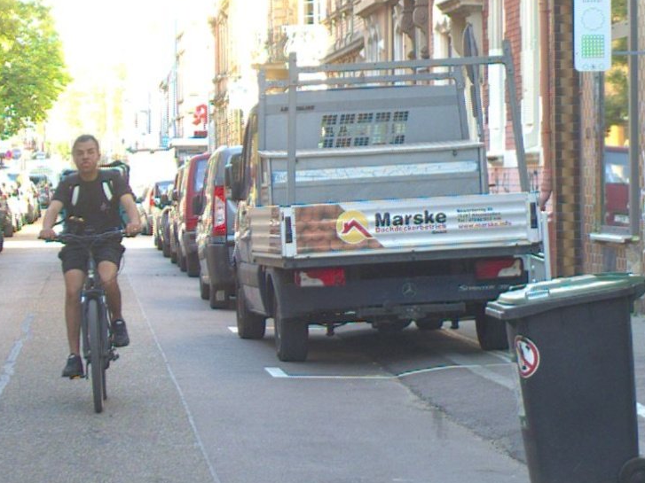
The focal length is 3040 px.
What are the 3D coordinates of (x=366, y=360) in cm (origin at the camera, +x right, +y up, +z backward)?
(37, -99, -2561)

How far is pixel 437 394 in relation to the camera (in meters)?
21.7

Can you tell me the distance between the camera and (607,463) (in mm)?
14215

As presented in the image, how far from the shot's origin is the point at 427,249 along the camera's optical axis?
951 inches

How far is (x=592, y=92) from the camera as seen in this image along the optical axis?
3503 cm

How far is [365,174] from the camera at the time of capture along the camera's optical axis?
26051 mm

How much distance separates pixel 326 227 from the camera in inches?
947

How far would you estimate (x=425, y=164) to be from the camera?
26107mm

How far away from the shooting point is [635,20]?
29.1 m

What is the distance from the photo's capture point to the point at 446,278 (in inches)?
968
